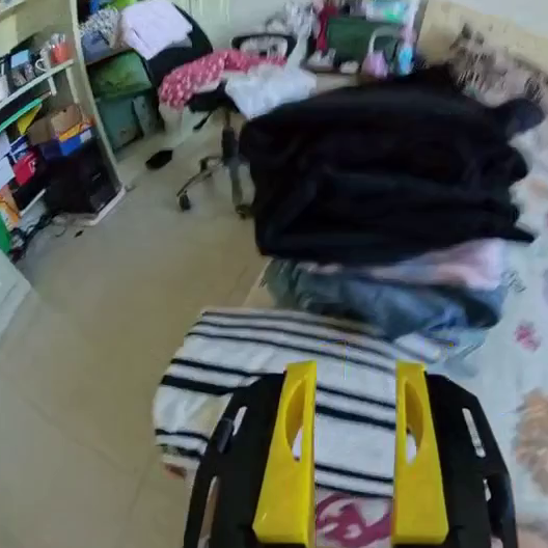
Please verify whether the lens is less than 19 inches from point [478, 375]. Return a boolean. True
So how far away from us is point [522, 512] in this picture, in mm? About 183 millimetres
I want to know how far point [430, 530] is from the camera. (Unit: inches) About 1.6 inches
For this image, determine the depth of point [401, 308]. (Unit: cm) About 29.5 centimetres
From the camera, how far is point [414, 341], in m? About 0.342 metres
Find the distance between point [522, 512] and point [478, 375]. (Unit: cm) About 21.2 centimetres
